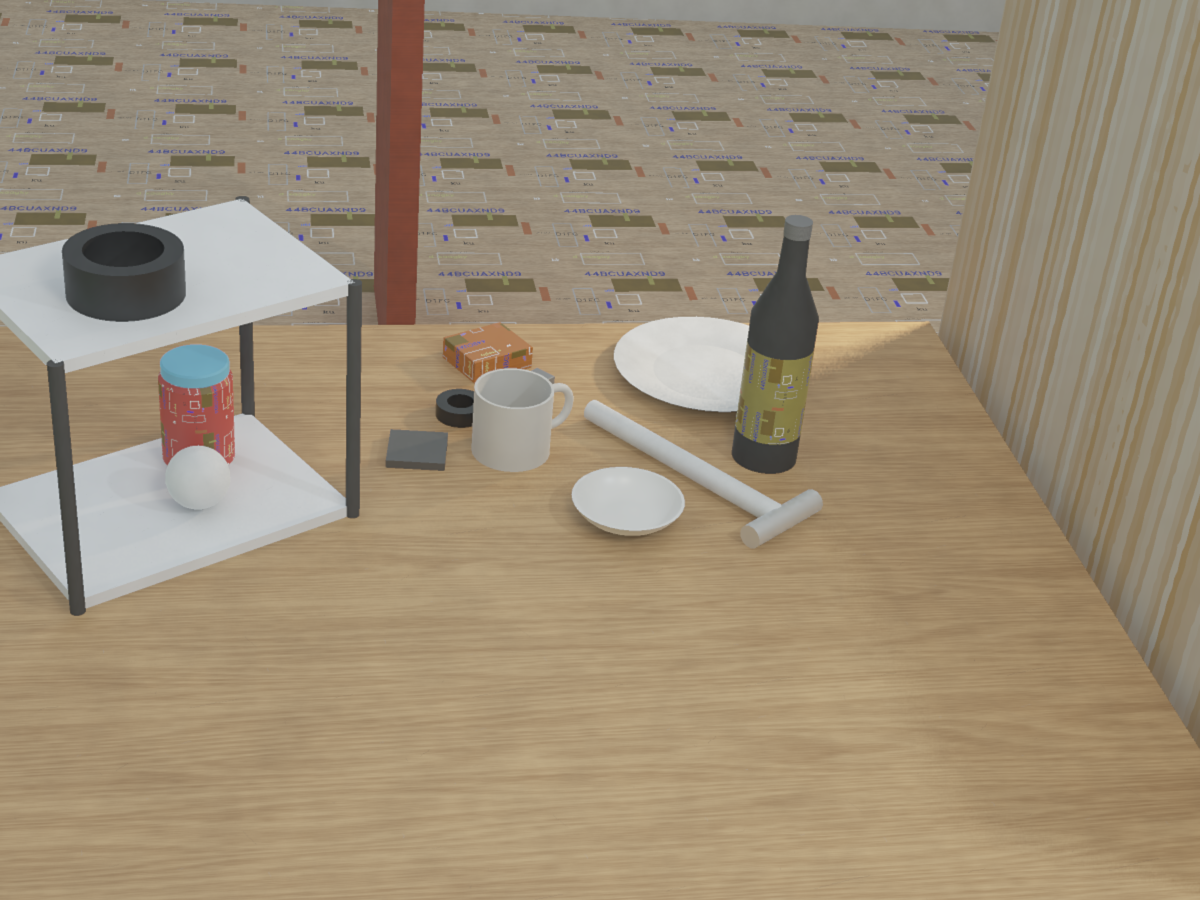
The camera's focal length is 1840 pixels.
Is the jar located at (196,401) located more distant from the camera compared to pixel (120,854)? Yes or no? Yes
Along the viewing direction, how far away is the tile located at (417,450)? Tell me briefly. Close to 2.07 m.
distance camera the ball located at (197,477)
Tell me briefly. Around 1.89 m.
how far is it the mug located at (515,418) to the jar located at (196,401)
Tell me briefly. roughly 0.35 m
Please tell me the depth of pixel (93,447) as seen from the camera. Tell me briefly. Maybe 2.04 m.
